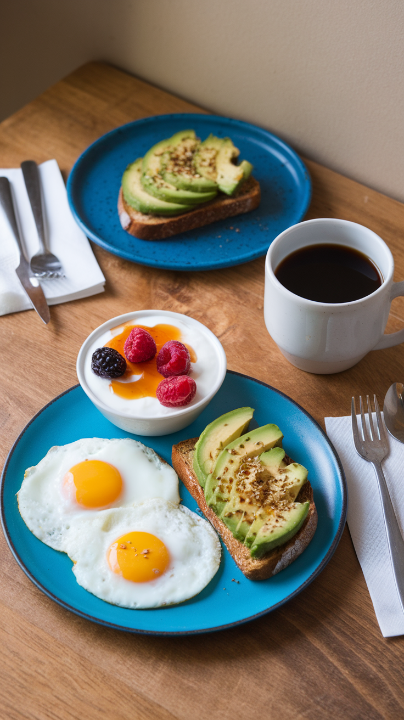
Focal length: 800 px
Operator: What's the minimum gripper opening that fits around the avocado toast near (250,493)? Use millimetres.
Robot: 76 mm
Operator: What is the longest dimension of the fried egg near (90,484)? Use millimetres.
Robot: close to 115 mm
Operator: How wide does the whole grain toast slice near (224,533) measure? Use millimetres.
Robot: 77 mm wide.
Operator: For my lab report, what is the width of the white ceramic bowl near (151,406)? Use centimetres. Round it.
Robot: Somewhere near 11 cm.
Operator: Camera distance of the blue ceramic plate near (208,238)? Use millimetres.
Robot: The blue ceramic plate near (208,238) sits about 797 mm away.
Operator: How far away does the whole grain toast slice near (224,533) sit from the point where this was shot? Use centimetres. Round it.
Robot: The camera is 59 cm from the whole grain toast slice near (224,533).
